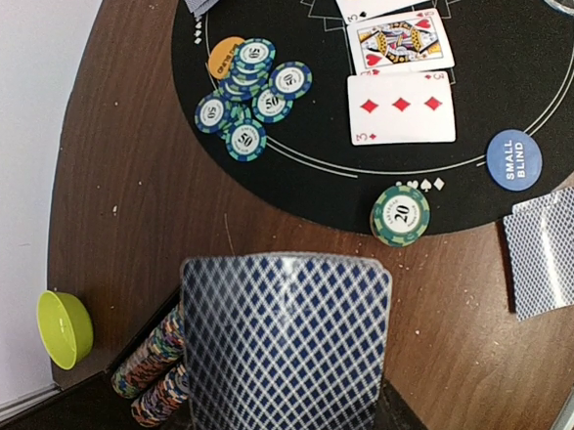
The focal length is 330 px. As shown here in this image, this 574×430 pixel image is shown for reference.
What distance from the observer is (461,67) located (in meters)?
0.229

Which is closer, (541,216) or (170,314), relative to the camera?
(541,216)

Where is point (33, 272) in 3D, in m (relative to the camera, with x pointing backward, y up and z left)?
(-0.433, -0.092, 0.425)

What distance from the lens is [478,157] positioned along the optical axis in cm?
22.6

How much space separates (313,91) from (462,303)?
0.718ft

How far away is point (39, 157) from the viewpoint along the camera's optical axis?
1.340 ft

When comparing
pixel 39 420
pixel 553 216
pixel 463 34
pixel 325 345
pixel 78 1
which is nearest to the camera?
pixel 325 345

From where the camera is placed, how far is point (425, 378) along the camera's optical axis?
24.0cm

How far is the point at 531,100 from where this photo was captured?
20.7 cm

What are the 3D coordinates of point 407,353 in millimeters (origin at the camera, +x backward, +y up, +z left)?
(-247, -116, -101)

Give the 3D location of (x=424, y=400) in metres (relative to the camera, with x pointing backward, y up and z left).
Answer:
(-0.239, -0.162, -0.121)

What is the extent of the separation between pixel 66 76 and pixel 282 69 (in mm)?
376

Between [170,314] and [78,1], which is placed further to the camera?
[78,1]

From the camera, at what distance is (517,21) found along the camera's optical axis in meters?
0.206

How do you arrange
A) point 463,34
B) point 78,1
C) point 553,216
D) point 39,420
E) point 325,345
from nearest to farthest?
point 325,345
point 553,216
point 463,34
point 39,420
point 78,1

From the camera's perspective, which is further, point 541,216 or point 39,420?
point 39,420

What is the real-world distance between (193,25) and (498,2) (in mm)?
320

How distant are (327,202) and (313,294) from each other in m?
0.201

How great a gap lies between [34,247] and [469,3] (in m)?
0.659

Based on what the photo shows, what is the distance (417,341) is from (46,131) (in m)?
0.562

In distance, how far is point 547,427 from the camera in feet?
0.631

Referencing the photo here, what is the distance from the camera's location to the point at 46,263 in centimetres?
45.0

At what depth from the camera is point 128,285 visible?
0.362m
